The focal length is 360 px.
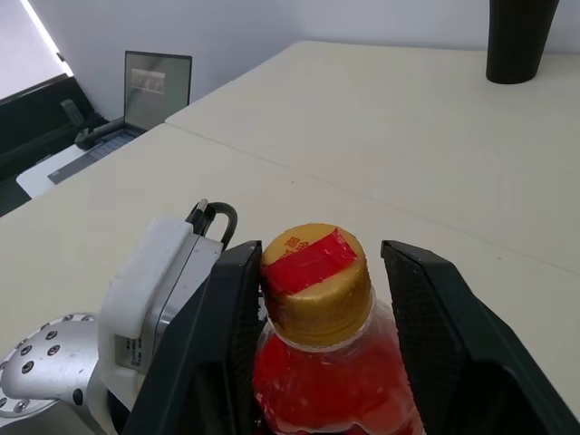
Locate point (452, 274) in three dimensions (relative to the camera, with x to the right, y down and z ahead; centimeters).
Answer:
(3.4, 1.2, 7.3)

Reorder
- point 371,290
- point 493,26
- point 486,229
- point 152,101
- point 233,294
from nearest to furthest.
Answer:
1. point 233,294
2. point 371,290
3. point 486,229
4. point 493,26
5. point 152,101

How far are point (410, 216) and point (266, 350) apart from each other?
0.272 m

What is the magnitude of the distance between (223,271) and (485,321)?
5.2 cm

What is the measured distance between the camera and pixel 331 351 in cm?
9.0

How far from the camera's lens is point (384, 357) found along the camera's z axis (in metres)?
0.098

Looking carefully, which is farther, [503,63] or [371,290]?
[503,63]

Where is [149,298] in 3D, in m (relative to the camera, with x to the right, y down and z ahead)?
(-0.040, 0.024, 0.106)

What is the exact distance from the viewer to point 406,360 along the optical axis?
0.085 m

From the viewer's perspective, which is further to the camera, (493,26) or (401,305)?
(493,26)

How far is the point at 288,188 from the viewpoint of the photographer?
0.424 m

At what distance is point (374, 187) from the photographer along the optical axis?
38.9cm

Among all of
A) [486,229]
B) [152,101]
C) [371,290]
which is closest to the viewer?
[371,290]

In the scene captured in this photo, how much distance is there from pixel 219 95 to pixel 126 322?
66.3 cm

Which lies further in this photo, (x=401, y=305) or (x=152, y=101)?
(x=152, y=101)

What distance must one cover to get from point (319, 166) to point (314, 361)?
365 mm

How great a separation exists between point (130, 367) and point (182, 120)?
1.958ft

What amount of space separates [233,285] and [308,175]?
1.203 ft

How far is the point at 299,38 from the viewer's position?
81.6 centimetres

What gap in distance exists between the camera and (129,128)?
0.980 meters

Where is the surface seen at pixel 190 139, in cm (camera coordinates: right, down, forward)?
(-15.3, -12.7, 58.8)

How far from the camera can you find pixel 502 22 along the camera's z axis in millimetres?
438

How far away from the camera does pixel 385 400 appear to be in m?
0.096
